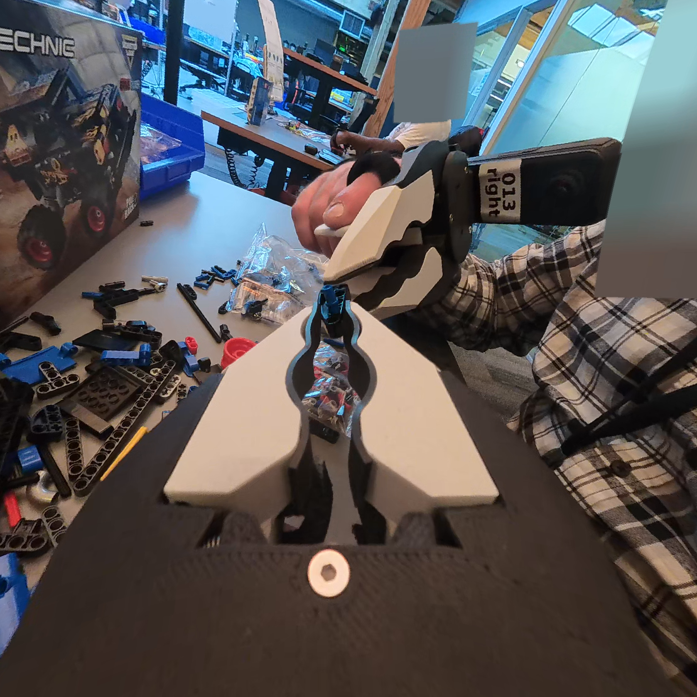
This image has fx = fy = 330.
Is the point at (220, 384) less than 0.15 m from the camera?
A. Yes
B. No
A
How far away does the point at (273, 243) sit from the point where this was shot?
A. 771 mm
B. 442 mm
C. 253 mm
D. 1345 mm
B
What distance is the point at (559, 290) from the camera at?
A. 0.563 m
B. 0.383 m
B
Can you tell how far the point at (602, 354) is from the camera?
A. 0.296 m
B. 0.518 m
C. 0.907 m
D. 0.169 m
A
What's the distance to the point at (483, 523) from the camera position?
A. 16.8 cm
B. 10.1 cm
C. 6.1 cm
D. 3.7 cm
C
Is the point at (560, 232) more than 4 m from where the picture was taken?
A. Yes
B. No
B
